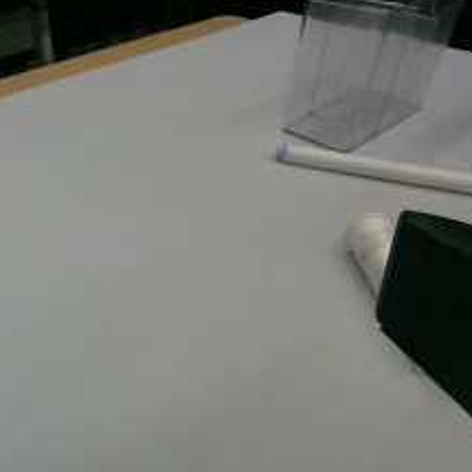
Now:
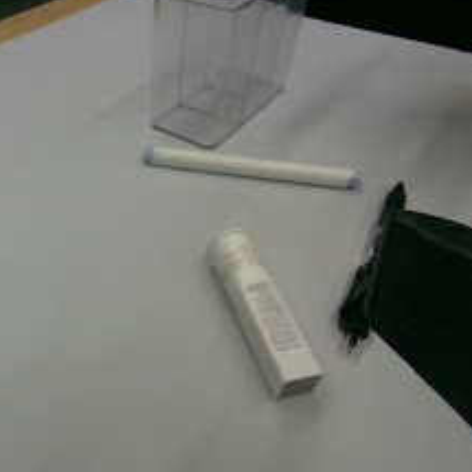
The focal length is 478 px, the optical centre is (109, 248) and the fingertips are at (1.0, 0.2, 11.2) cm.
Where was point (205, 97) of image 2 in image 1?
[338, 109]
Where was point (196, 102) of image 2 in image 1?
[328, 112]
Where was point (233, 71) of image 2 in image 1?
[371, 90]
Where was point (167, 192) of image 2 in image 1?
[299, 186]
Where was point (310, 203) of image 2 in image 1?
[453, 207]
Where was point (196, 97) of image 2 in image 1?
[328, 109]
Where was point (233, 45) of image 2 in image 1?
[374, 67]
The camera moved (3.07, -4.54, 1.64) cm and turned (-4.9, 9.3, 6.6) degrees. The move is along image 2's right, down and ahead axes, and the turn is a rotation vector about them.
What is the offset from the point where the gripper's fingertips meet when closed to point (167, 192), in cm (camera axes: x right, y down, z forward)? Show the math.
Match in image 1: (299, 186)
Lens distortion: small
With the camera's turn undone = (299, 186) rotated by (4.9, -9.3, -6.6) degrees = (206, 131)
Shift in y = 131 - 192 = -61 px
Pixels from centre = 131 - 248 = -117 px
Depth = (focal length * move down - pixels from centre * move ahead) / shift = (478 * (-4.54) - (-117) * 1.64) / (-61) = (-2170.12 - (-191.88)) / (-61) = -1978.24 / (-61) = 32.4 cm
Right of the camera = (x - centre x) * depth / focal length = (167 - 109) * 32.4 / 478 = 3.9 cm
Down from the camera = (y - centre y) * depth / focal length = (192 - 248) * 32.4 / 478 = -3.8 cm
From the fingertips = (right, down, depth) - fingertips = (3.9, -3.8, 32.4) - (1.0, 0.2, 11.2) = (2.9, -4.0, 21.2) cm
Between the fingers? no
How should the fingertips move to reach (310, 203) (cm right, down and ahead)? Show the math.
Match in image 1: (453, 207)
Lens distortion: small
With the camera's turn undone = (453, 207) rotated by (4.9, -9.3, -6.6) degrees = (342, 139)
Shift in y = 139 - 203 = -64 px
Pixels from centre = 139 - 248 = -109 px
Depth = (focal length * move down - pixels from centre * move ahead) / shift = (478 * (-4.54) - (-109) * 1.64) / (-64) = (-2170.12 - (-178.76)) / (-64) = -1991.36 / (-64) = 31.1 cm
Right of the camera = (x - centre x) * depth / focal length = (310 - 109) * 31.1 / 478 = 13.1 cm
Down from the camera = (y - centre y) * depth / focal length = (203 - 248) * 31.1 / 478 = -2.9 cm
From the fingertips = (right, down, depth) - fingertips = (13.1, -2.9, 31.1) - (1.0, 0.2, 11.2) = (12.1, -3.1, 19.9) cm
Between the fingers? no
